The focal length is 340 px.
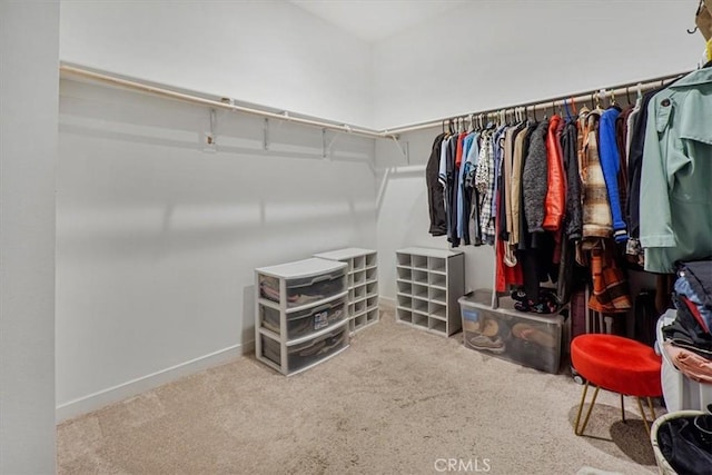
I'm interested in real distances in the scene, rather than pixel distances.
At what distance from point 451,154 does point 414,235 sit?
1.06m

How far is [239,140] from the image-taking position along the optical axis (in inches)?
101

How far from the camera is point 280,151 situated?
2.82m

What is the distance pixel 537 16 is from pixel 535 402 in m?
2.70

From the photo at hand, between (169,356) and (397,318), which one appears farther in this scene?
(397,318)

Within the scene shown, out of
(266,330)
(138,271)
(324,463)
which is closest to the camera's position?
(324,463)

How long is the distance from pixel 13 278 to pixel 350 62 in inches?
130

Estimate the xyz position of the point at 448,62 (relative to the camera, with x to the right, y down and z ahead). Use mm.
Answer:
(845, -1589, 3082)

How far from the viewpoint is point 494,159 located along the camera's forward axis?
7.73 ft

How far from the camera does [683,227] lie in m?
1.36

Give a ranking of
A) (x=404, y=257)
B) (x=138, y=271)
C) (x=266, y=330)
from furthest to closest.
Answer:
(x=404, y=257) → (x=266, y=330) → (x=138, y=271)

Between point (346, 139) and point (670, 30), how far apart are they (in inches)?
95.8

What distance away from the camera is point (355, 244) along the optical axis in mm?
3537

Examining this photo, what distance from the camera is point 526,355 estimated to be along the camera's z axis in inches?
93.4

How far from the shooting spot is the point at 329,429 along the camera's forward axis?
5.74 ft

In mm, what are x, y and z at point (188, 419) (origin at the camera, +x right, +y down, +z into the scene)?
(-905, 986, 1831)

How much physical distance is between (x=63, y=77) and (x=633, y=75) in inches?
131

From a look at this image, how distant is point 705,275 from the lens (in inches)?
45.1

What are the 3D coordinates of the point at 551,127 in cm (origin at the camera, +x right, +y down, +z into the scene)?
(121, -68, 211)

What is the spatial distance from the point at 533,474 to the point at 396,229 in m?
2.46

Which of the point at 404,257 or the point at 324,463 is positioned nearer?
the point at 324,463

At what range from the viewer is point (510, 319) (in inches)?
96.5

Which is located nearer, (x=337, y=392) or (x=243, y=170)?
(x=337, y=392)
